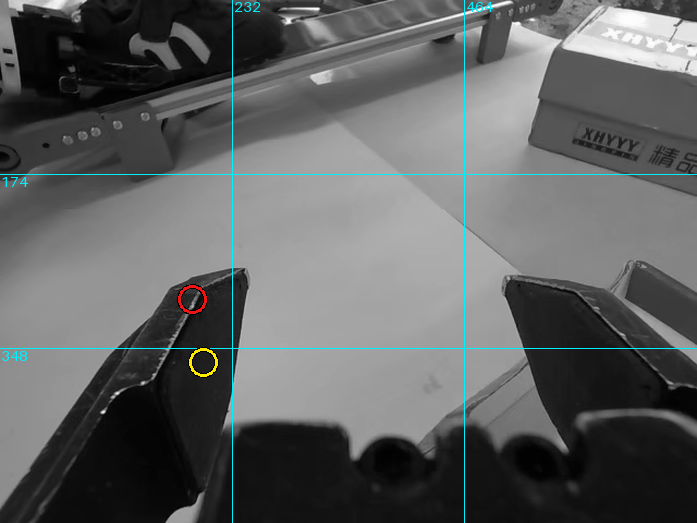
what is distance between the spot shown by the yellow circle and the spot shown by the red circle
Straight line: 11 millimeters.

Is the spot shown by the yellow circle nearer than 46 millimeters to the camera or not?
no

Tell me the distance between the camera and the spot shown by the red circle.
About 73 millimeters.

